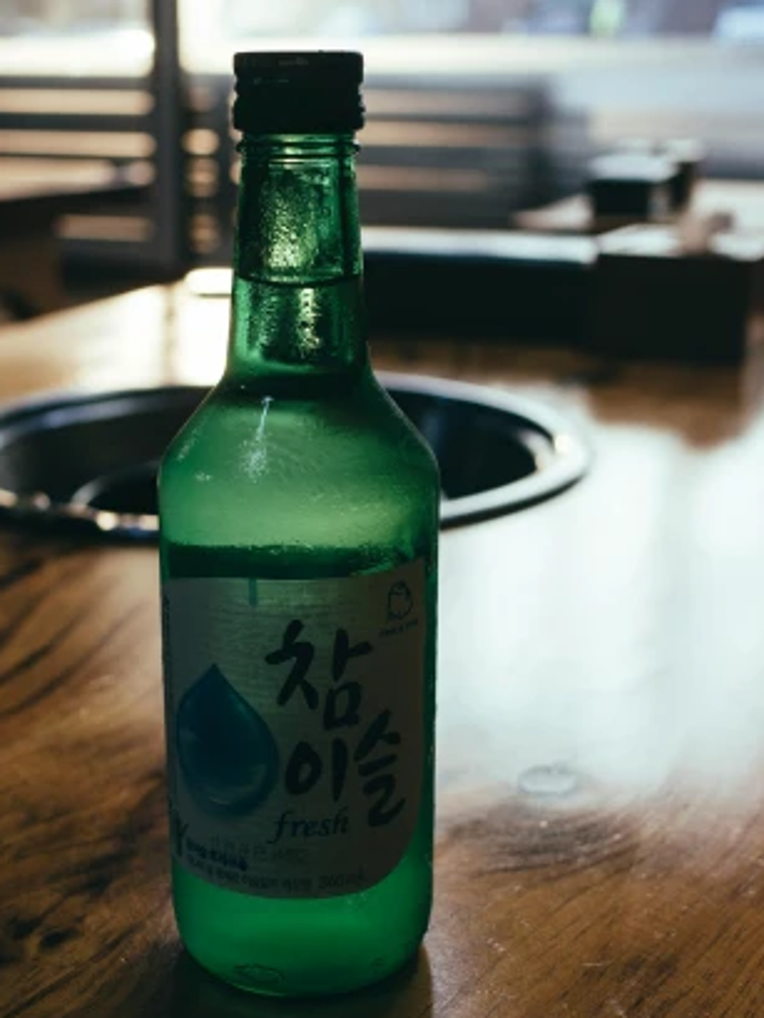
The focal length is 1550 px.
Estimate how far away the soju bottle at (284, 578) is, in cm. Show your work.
Endpoints: (296, 51), (296, 994)
True span ≈ 30.4 cm
Span in pixels = 994 − 51 = 943 px
Depth = focal length × true span / span in pixels = 1550 × 30.4 / 943 = 50.0 cm
